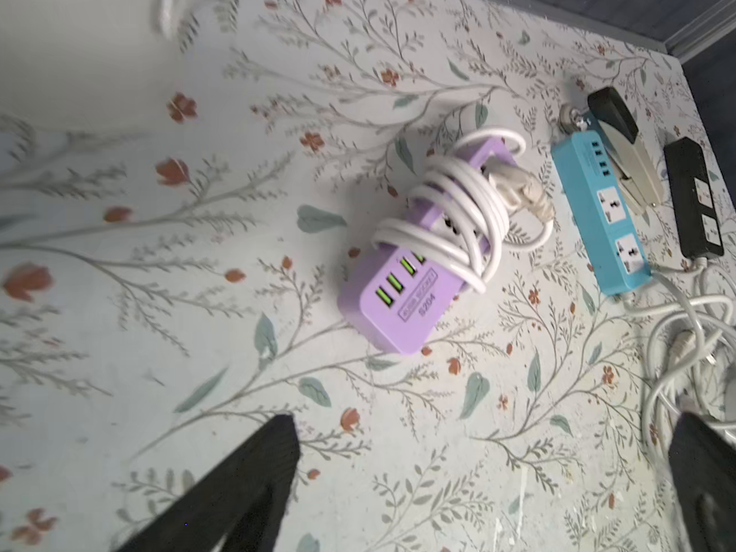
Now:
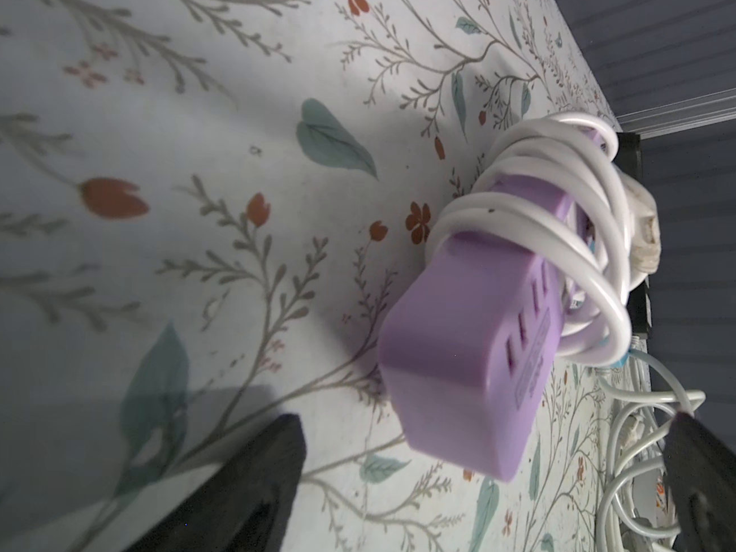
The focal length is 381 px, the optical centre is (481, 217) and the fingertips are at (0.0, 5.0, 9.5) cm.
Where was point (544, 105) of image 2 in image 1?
[507, 106]
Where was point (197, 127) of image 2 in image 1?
[255, 240]
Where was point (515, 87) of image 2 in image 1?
[465, 113]
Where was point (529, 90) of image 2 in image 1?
[485, 104]
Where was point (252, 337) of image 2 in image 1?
[296, 312]
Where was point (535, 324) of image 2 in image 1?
[413, 278]
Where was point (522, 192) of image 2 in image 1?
[414, 209]
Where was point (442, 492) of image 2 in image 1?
[430, 378]
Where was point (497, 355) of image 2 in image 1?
[368, 299]
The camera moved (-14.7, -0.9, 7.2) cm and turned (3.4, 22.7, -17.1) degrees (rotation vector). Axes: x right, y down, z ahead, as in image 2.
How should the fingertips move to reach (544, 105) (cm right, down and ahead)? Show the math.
Same point in image 1: (507, 106)
Lens distortion: small
With the camera's turn undone = (507, 106) rotated by (-3.4, -22.7, 17.1) degrees = (384, 116)
Disparity in x = 384 - 544 = -160 px
Pixels from centre = 384 - 481 = -97 px
Depth = (focal length × move right - pixels from centre × move ahead) / disparity = (381 × (-14.7) - (-97) × 7.2) / (-160) = (-5600.7 - (-698.4)) / (-160) = -4902.3 / (-160) = 30.6 cm
Right of the camera ≈ 5.0 cm
Down from the camera ≈ -8.4 cm
Offset = (right, down, depth) - fingertips = (5.0, -8.4, 30.6) - (0.0, 5.0, 9.5) = (5.0, -13.4, 21.1) cm
Between the fingers? no
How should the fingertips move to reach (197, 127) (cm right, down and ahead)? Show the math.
Same point in image 1: (255, 240)
Lens distortion: small
With the camera's turn undone = (255, 240) rotated by (-3.4, -22.7, 17.1) degrees = (-28, 151)
Disparity in x = -28 - 197 = -225 px
Pixels from centre = -28 - 481 = -509 px
Depth = (focal length × move right - pixels from centre × move ahead) / disparity = (381 × (-14.7) - (-509) × 7.2) / (-225) = (-5600.7 - (-3664.8)) / (-225) = -1935.9 / (-225) = 8.6 cm
Right of the camera ≈ -6.5 cm
Down from the camera ≈ -1.9 cm
Offset = (right, down, depth) - fingertips = (-6.5, -1.9, 8.6) - (0.0, 5.0, 9.5) = (-6.5, -6.9, -0.9) cm
Between the fingers? no
